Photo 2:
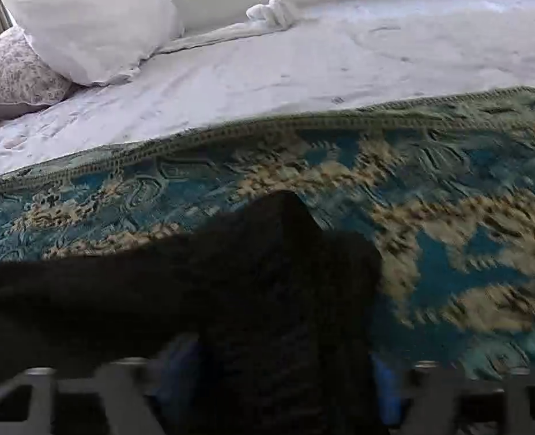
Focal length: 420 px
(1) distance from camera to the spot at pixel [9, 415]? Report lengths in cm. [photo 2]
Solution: 7.0
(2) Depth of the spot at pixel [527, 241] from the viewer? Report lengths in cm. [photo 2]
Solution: 19.8
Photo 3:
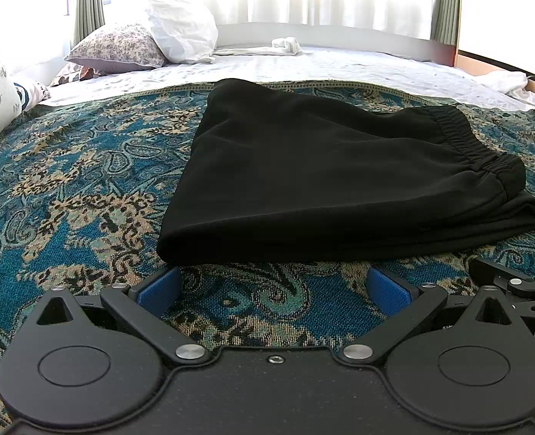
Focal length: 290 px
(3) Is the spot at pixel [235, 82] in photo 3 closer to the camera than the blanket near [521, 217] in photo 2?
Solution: No
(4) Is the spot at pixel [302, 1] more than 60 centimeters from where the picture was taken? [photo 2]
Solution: Yes
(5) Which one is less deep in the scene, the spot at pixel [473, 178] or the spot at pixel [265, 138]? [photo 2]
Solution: spot at pixel [473, 178]
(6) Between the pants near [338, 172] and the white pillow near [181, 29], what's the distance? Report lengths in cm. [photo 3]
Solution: 99.0
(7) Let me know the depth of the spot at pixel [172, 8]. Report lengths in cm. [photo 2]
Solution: 135.1
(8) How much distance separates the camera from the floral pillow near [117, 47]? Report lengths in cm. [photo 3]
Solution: 83.7
